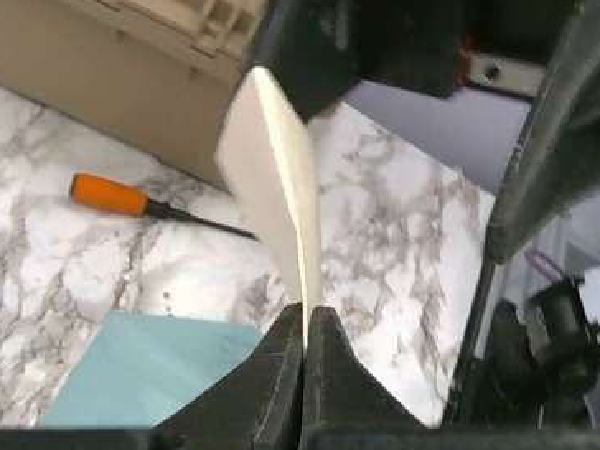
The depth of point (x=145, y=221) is six hundred four millimetres.
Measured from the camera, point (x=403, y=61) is two hundred thirty-one millimetres away.
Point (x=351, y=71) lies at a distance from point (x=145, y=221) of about four hundred four millimetres.
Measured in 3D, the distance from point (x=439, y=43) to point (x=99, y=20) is three hundred sixty-five millimetres.
